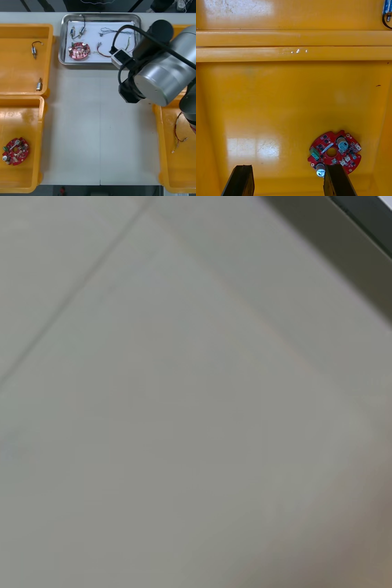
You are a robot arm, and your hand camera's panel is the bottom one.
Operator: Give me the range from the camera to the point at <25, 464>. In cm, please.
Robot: 21.6cm
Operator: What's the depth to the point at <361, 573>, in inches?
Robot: 8.9in
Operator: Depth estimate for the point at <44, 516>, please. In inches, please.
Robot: 8.5in
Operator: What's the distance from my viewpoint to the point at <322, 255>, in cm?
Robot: 22.4cm
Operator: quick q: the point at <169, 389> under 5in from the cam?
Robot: Nope
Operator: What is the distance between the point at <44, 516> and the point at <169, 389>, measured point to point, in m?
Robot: 0.071m
